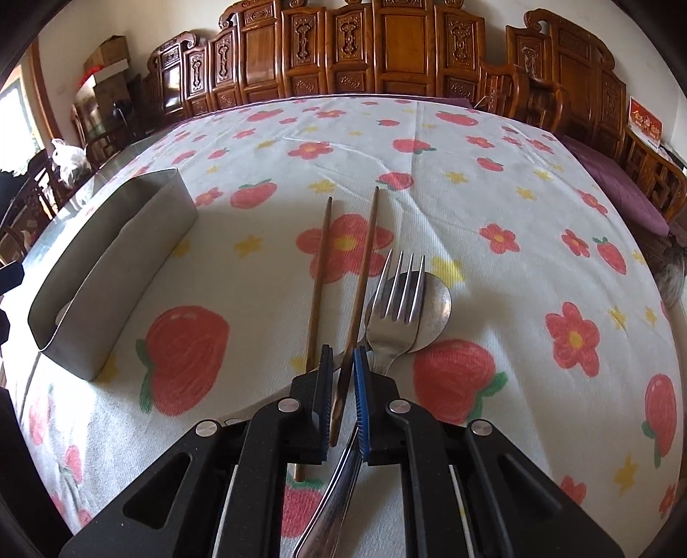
Q: Tell me the distance from the viewpoint to the point at <217, 276>.
[1] 181 millimeters
[2] 86 millimeters
A: 1
Q: What's the depth of the point at <544, 382> in this frame?
[1] 113 millimeters
[2] 169 millimeters
[3] 253 millimeters
A: 1
Q: Is the metal fork located at <391, 334> or is the point at <403, 144> the farther one from the camera?
[1] the metal fork located at <391, 334>
[2] the point at <403, 144>
A: 2
Q: How far off is the metal spoon located at <434, 309> from whoever took this picture?
[1] 275 millimeters
[2] 138 millimeters
[3] 98 millimeters
[4] 195 millimeters
A: 2
Q: How far is the point at <271, 425> away from the metal spoon located at <434, 309>?
[1] 202 millimeters
[2] 104 millimeters
A: 2
